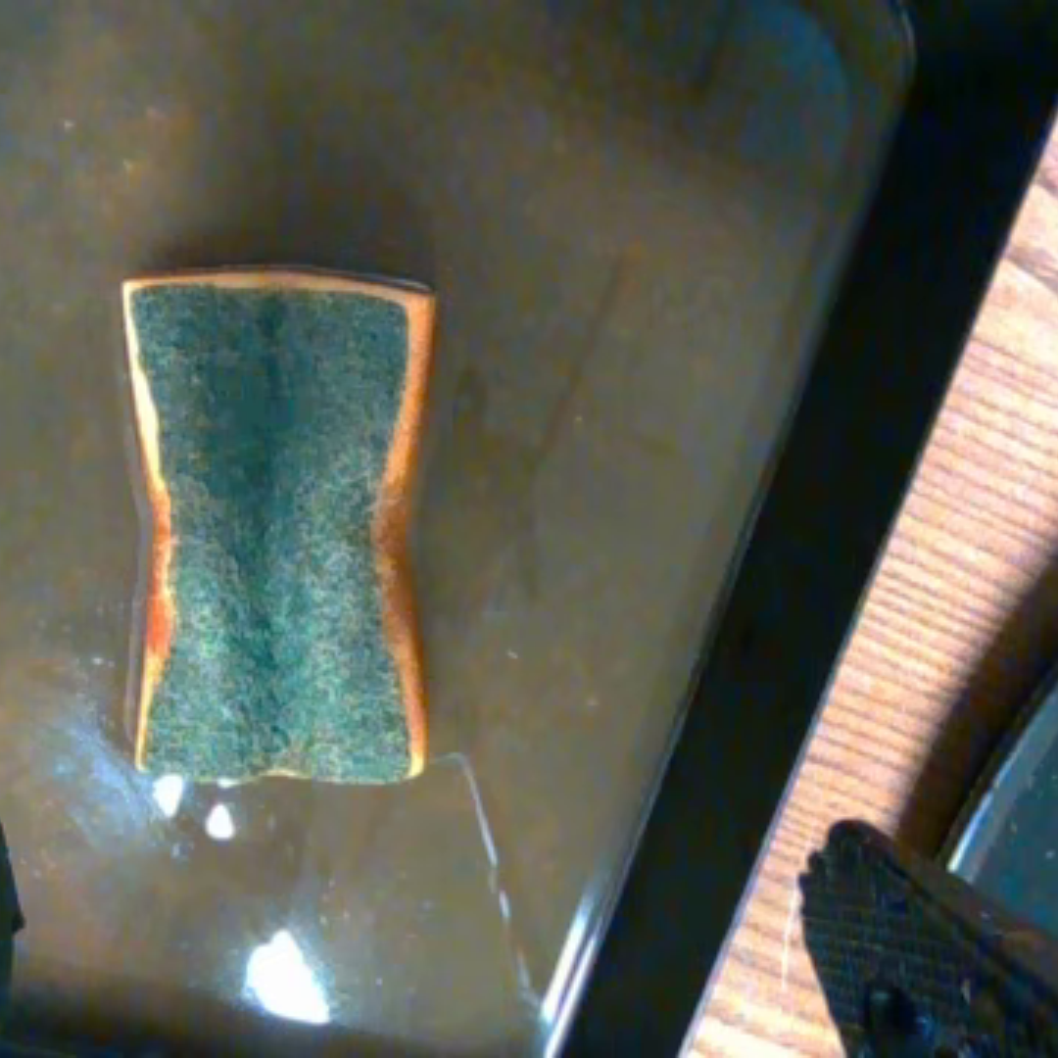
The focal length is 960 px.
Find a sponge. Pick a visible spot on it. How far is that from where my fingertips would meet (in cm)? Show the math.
Where the fingertips would meet: at (401, 868), depth: about 9.5 cm
Sponge: at (277, 354), depth: about 16.3 cm
Ahead = object depth - fingertip depth = 16.3 - 9.5 = 6.8 cm
Right of the fingertips: about -2.2 cm
Down from the fingertips: about -6.4 cm
Total distance = sqrt(ahead^2 + right^2 + down^2) = sqrt(6.8^2 + (-2.2)^2 + (-6.4)^2) = 9.6 cm
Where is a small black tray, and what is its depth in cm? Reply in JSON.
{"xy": [977, 57], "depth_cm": 16.4}
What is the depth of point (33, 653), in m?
0.194
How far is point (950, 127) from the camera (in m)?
0.168
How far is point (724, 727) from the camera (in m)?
0.190
